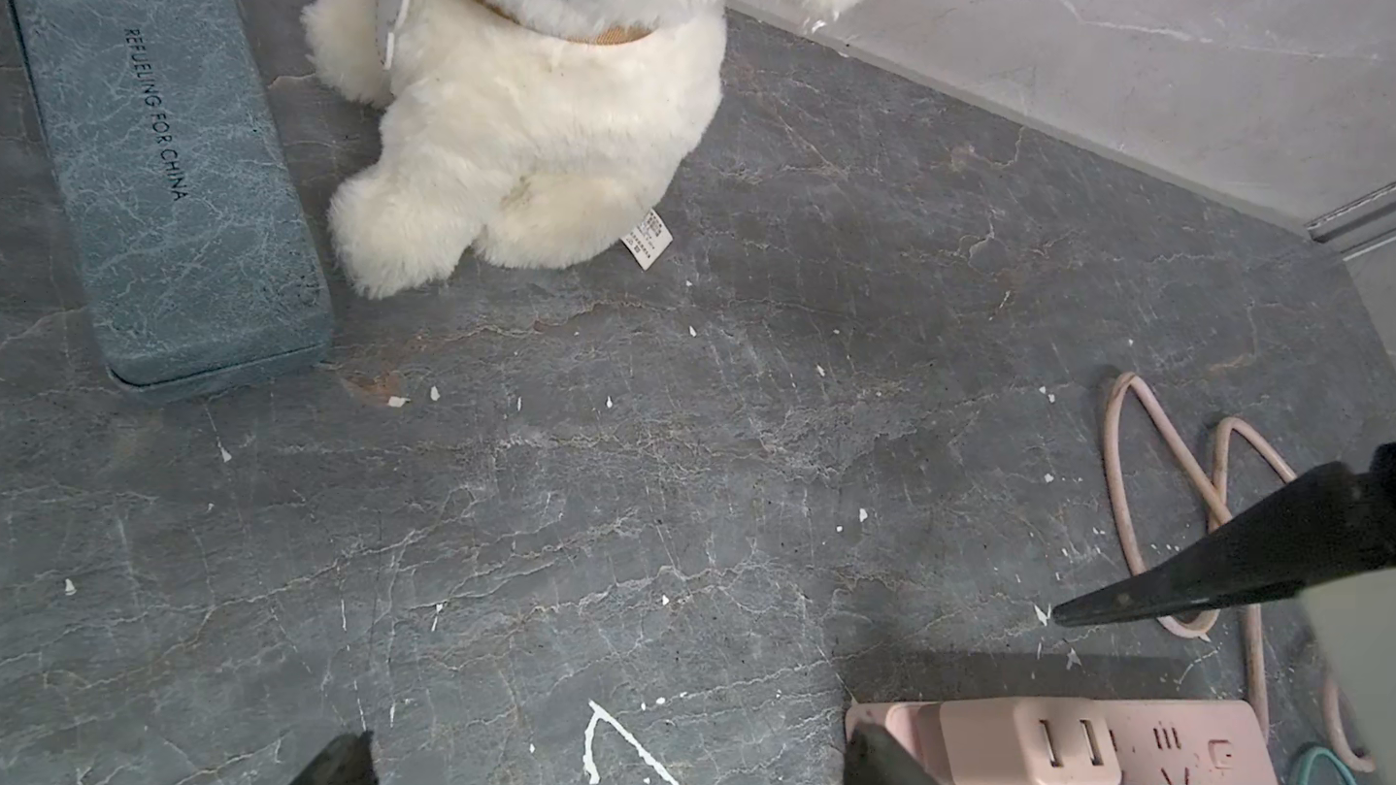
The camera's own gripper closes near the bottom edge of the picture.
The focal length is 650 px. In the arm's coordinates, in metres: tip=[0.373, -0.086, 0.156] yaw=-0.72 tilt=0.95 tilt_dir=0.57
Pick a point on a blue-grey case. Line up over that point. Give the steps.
Blue-grey case: at (162, 162)
Spot straight below the gripper: (453, 747)
Error right in the image ≈ -0.115 m
Error up in the image ≈ 0.163 m
Image right, in the arm's axes = (cos(yaw), sin(yaw)) = (cos(-0.72), sin(-0.72)) = (0.752, -0.659)
Image up, in the arm's axes = (-sin(yaw), cos(yaw)) = (0.659, 0.752)
Move = error right × image right + error up × image up = -0.115 × (0.752, -0.659) + 0.163 × (0.659, 0.752) = (0.021, 0.198) m
Goal = tip + move = (0.373, -0.086) + (0.021, 0.198) = (0.394, 0.112) m
Distance to move = √(0.021² + 0.198²) = 0.199 m
Lined up before moving (within 0.02 m)? 0.199 ≥ 0.02, so no
